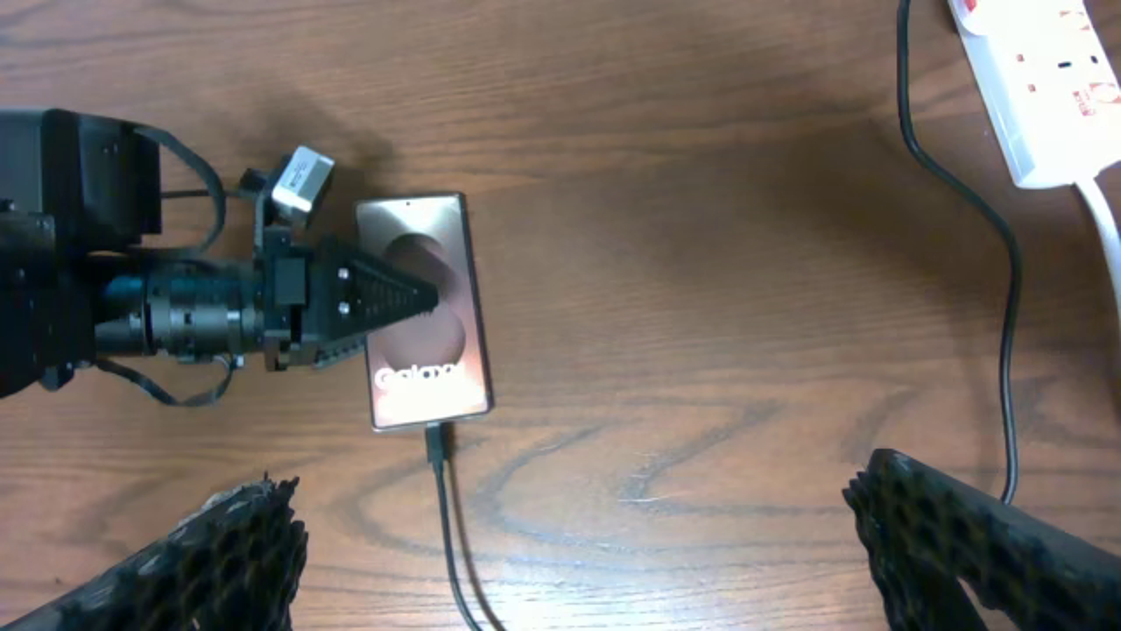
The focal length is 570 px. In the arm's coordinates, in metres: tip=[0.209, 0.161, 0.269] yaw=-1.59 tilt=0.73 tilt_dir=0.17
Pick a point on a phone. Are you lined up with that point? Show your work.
Phone: pixel (426, 353)
Where the gripper would land if it went straight down: (629, 492)
Offset right in the image: about -0.137 m
Offset up in the image: about 0.091 m
Image right, in the arm's axes = (cos(yaw), sin(yaw)) = (cos(-1.59), sin(-1.59)) = (-0.019, -1.000)
Image up, in the arm's axes = (-sin(yaw), cos(yaw)) = (1.000, -0.019)
Move = offset right * image right + offset up * image up = -0.137 * (-0.019, -1.000) + 0.091 * (1.000, -0.019) = (0.094, 0.135) m
Goal = tip + move = (0.209, 0.161) + (0.094, 0.135) = (0.303, 0.296) m
Distance to move = sqrt(0.094^2 + 0.135^2) = 0.165 m
Lined up (within 0.02 m)? 0.165 >= 0.02, so no
